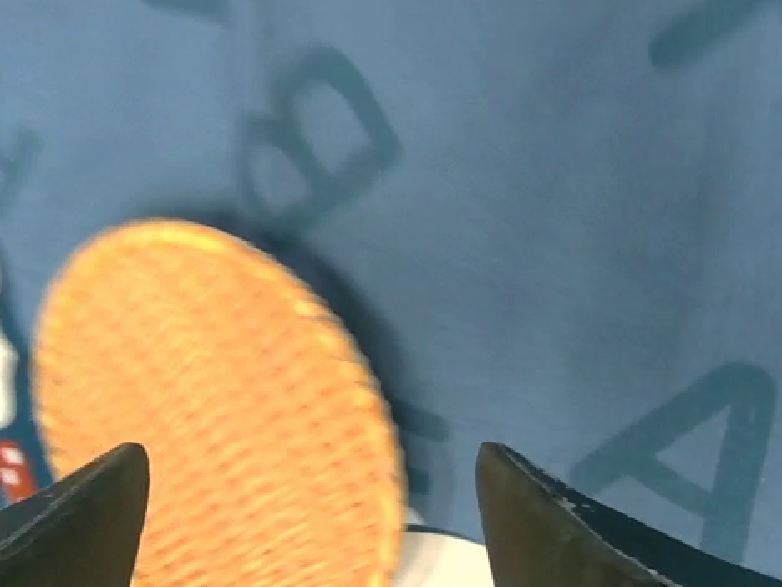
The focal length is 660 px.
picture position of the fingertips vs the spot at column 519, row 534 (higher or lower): higher
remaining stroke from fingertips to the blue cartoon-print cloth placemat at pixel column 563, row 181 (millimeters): 69
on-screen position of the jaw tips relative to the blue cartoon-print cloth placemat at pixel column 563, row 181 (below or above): below
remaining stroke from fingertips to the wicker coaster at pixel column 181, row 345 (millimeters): 89
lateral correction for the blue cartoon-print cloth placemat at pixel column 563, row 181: right
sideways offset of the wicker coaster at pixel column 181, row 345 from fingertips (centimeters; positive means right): -5.3
